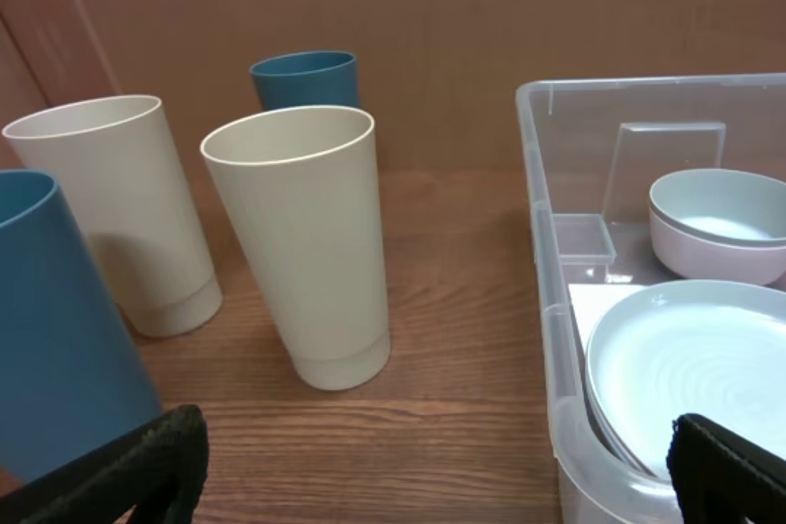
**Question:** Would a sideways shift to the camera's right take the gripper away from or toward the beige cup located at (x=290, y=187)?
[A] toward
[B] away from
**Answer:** [B] away from

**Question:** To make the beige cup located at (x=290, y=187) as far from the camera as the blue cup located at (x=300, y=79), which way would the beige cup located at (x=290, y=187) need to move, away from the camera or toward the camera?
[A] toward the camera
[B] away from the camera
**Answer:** [B] away from the camera

